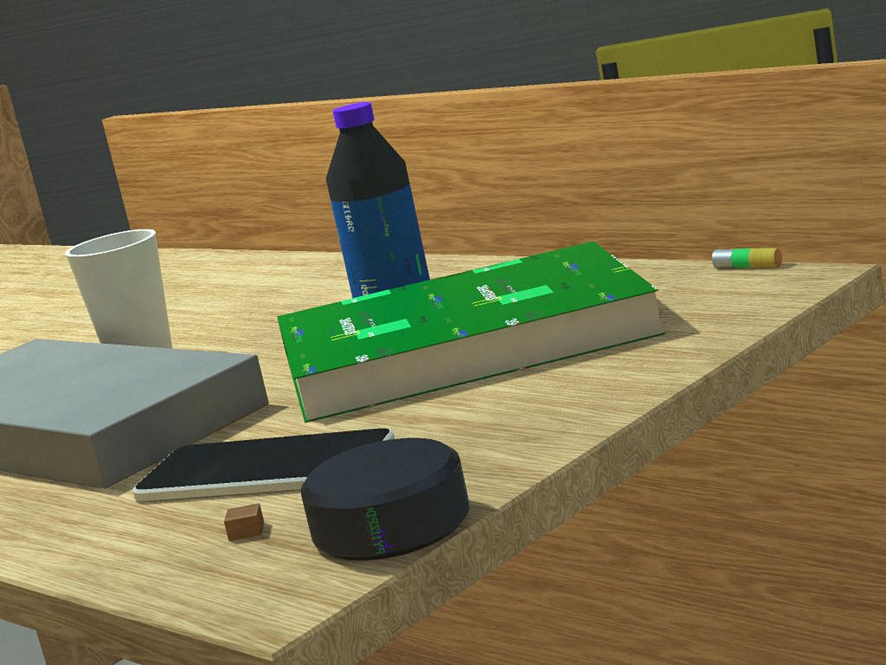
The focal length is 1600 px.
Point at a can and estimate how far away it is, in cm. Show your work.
Location: (385, 499)
Edge pixels: (306, 518), (463, 480)
Apparent span = √((463 − 306)² + (518 − 480)²) = 162 px
Real span ≈ 8.3 cm
Depth = focal length × real span / apparent span = 1600 × 8.3 / 162 = 82.0 cm
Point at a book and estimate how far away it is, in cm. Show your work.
Location: (465, 328)
Edge pixels: (289, 370), (647, 282)
Apparent span = √((647 − 289)² + (370 − 282)²) = 369 px
Real span ≈ 24.7 cm
Depth = focal length × real span / apparent span = 1600 × 24.7 / 369 = 107.1 cm
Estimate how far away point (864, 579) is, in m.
1.487
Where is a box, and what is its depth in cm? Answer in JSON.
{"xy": [115, 406], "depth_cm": 102.9}
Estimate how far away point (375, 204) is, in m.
1.203
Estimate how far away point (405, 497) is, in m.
0.795
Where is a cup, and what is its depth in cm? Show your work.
Location: (123, 288)
Edge pixels: (83, 299), (163, 287)
Apparent span = √((163 − 83)² + (299 − 287)²) = 81 px
Real span ≈ 6.0 cm
Depth = focal length × real span / apparent span = 1600 × 6.0 / 81 = 118.5 cm
